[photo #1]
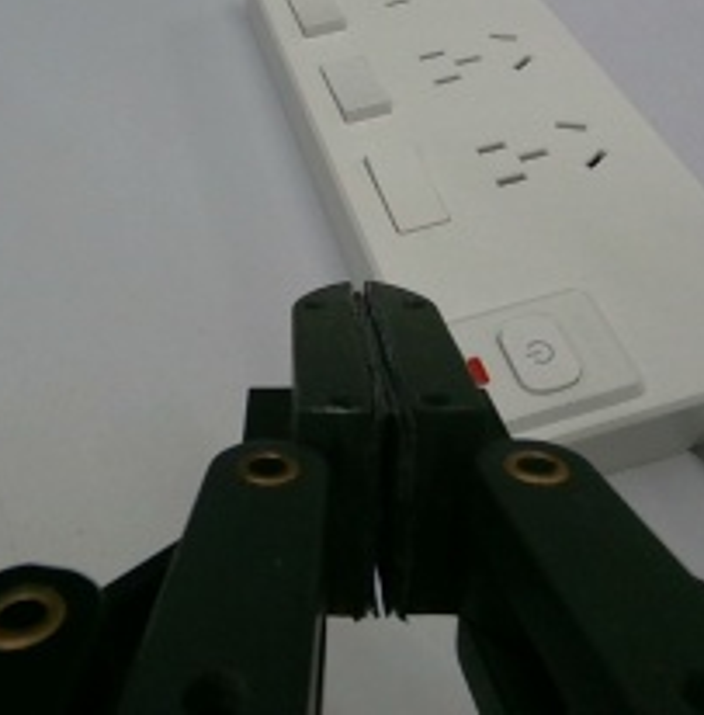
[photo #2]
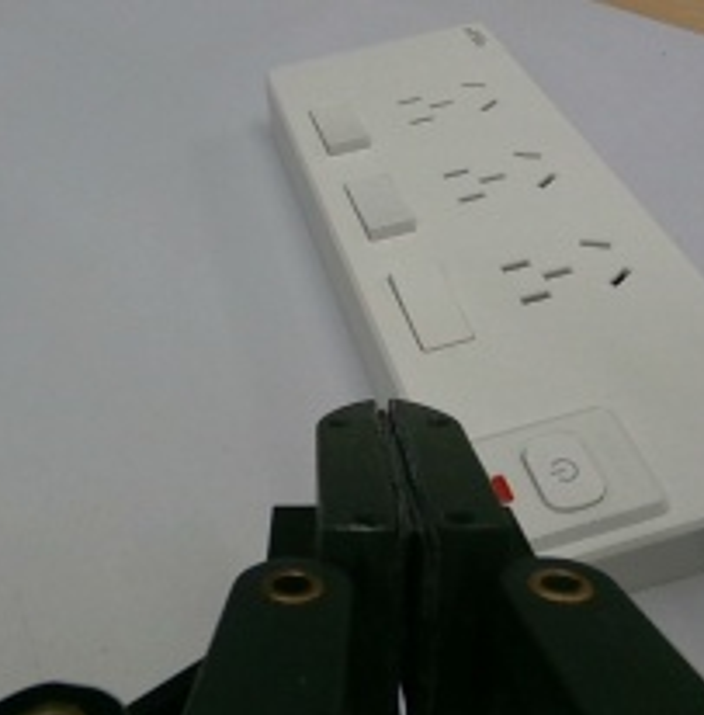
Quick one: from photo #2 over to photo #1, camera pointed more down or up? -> down
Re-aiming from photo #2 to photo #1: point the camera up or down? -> down
